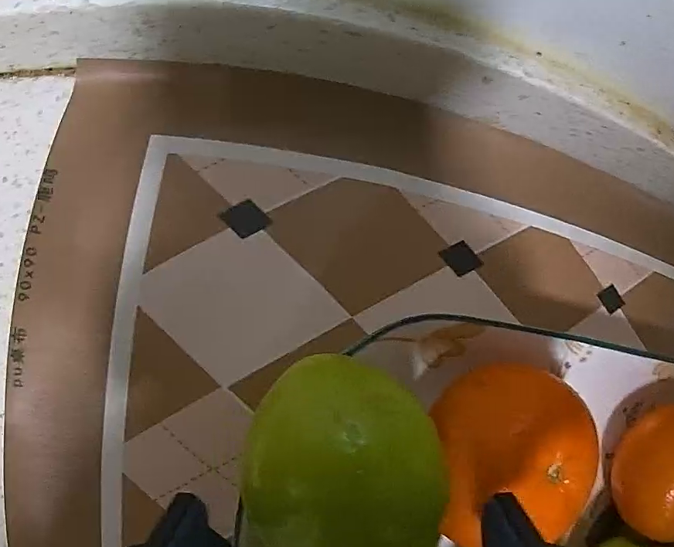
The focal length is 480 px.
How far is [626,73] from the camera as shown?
14.7 centimetres

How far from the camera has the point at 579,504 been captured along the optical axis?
0.121 metres

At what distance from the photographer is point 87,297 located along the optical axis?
152 mm

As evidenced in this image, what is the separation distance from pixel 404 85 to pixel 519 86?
4.4 cm

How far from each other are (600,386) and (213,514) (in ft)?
0.534

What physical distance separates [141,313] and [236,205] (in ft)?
0.167

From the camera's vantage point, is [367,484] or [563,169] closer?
[367,484]

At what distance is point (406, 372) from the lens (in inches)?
6.05

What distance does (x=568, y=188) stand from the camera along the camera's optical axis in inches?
7.82

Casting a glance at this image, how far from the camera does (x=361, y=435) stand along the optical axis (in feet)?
0.324

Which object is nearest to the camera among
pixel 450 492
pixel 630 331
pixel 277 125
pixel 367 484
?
pixel 367 484

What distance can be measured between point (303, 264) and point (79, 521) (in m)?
0.127

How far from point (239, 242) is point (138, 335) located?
48 millimetres

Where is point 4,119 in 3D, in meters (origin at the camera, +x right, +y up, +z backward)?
(-0.135, 0.072, -0.154)

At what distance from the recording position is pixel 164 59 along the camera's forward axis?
0.539 feet

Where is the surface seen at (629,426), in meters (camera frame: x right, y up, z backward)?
(0.136, -0.064, -0.180)

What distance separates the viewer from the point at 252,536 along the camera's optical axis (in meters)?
0.127

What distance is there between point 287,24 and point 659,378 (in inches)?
8.10

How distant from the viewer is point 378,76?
171 millimetres

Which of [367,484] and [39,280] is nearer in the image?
[367,484]

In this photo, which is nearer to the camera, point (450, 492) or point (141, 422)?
point (450, 492)

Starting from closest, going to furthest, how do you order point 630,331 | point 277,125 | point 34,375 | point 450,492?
1. point 450,492
2. point 34,375
3. point 277,125
4. point 630,331

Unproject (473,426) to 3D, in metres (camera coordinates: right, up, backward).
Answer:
(0.038, -0.042, -0.123)
